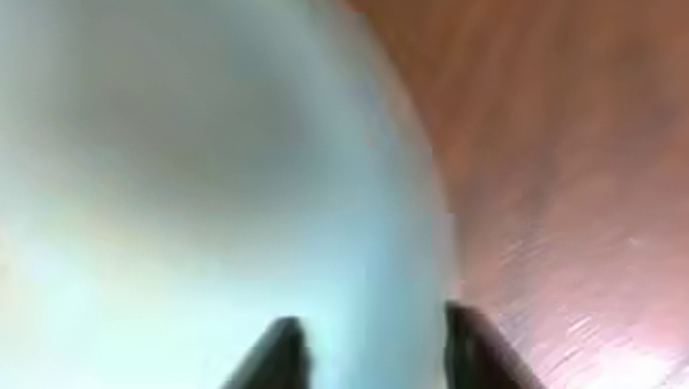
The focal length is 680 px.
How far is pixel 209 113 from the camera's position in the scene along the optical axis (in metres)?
0.155

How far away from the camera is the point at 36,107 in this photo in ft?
0.511

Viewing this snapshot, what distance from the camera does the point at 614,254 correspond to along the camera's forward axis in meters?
0.183

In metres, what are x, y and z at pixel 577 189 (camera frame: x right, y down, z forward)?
(0.062, -0.002, 0.181)

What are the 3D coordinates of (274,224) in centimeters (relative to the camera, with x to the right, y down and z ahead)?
(-1.6, 0.7, 16.0)

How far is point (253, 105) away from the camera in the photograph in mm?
155

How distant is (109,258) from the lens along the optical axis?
16.2 cm

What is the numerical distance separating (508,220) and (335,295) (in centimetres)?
5.3

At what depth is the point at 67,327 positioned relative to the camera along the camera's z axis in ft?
0.543

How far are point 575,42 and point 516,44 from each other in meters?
0.016

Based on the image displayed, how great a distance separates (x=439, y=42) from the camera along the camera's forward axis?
0.576 feet

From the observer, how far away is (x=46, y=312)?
0.542 ft

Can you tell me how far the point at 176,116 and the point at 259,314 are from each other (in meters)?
0.050

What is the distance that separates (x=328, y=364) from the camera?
165mm

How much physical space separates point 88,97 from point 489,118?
0.100 m

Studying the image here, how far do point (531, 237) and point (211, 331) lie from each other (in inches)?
3.37

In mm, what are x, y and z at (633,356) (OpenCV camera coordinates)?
(78, 43, 186)

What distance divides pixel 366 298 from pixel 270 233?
0.027 m
